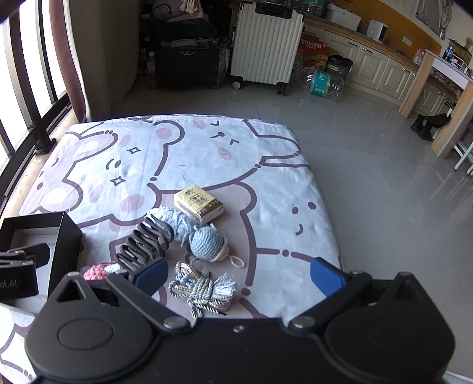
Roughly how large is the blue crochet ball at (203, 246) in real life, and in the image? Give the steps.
Actual size ≈ 4.9 cm
Opposite edges: (198, 258), (212, 227)
Apparent size = √((212 − 198)² + (258 − 227)²) = 34 px
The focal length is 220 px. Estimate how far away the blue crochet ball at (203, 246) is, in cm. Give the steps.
Distance from the camera = focal length × actual size ÷ apparent size = 220 × 4.9 ÷ 34 = 31.7 cm
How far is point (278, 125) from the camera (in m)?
0.595
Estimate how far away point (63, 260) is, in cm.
24.8
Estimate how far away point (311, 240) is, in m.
0.385
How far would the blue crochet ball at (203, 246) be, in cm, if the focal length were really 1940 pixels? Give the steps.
Distance from the camera = focal length × actual size ÷ apparent size = 1940 × 4.9 ÷ 34 = 279.6 cm
